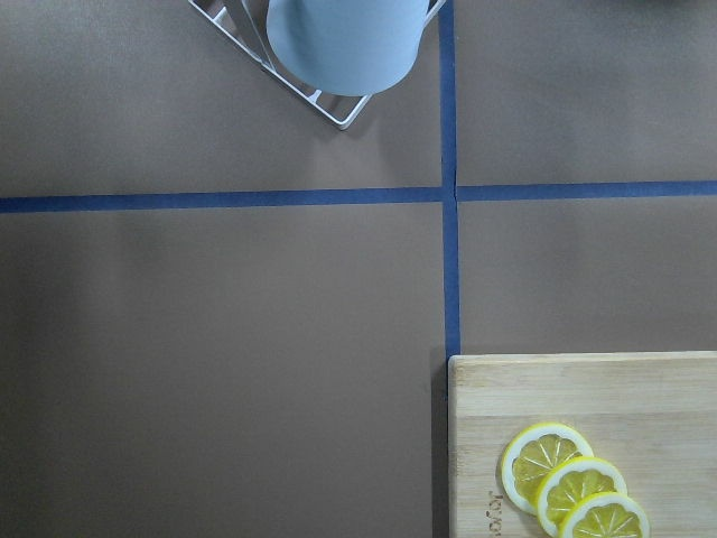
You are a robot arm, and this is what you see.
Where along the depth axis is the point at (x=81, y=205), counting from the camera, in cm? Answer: Looks like 34.3 cm.
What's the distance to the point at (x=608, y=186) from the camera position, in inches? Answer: About 13.5 in.
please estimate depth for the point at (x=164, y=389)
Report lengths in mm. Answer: Roughly 345 mm.
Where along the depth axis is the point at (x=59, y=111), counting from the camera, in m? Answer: 0.342 m, roughly.
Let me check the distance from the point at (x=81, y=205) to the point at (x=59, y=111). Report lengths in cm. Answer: About 6.4 cm, straight-line.
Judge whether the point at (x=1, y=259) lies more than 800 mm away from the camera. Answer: no
